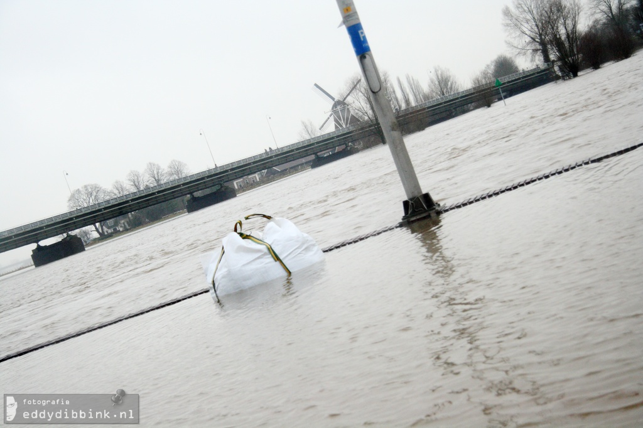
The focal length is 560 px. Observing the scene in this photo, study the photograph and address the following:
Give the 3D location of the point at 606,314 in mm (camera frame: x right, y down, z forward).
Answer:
(1136, 402, 2215)

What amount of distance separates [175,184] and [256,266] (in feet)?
236

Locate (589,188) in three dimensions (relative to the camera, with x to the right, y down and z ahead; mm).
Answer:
(2302, -218, 4762)

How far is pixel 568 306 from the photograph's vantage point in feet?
8.01

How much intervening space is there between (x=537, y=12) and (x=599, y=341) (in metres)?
61.1

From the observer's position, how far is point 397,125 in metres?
6.55

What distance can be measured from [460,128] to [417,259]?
30222 millimetres

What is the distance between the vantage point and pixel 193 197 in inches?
3127

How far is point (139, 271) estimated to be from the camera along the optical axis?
45.8 ft

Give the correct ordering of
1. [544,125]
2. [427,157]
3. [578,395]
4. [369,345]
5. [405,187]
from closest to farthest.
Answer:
1. [578,395]
2. [369,345]
3. [405,187]
4. [544,125]
5. [427,157]

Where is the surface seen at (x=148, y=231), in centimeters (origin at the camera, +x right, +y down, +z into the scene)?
(-1740, 180, 5584)

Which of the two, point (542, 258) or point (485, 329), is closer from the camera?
point (485, 329)

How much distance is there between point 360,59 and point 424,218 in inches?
79.9

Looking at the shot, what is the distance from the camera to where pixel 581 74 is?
159 ft

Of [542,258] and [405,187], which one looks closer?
[542,258]

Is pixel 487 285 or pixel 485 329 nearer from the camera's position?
pixel 485 329

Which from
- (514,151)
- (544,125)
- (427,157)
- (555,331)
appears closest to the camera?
(555,331)

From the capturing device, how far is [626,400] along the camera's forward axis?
1624 mm

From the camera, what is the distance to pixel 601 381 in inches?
69.6

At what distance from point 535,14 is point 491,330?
62247 millimetres

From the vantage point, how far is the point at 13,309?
15.0 meters

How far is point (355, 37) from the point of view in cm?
655

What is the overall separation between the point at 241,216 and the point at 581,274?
68.8 feet
